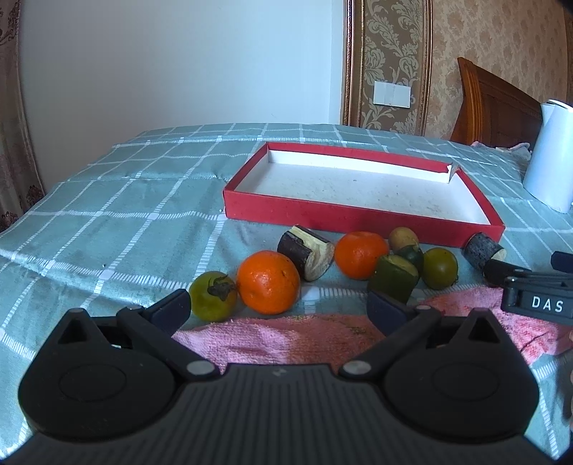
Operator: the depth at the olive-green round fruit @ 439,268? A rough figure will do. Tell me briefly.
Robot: Maybe 18cm.
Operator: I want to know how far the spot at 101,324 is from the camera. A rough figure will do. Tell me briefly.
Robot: About 8cm from the camera.
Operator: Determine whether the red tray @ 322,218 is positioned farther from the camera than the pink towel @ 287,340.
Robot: Yes
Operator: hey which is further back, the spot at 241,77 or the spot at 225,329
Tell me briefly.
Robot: That's the spot at 241,77.
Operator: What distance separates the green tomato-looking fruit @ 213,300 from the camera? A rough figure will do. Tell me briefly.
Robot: The depth is 16cm.
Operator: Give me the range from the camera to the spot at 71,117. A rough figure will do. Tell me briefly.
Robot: That's 70cm.
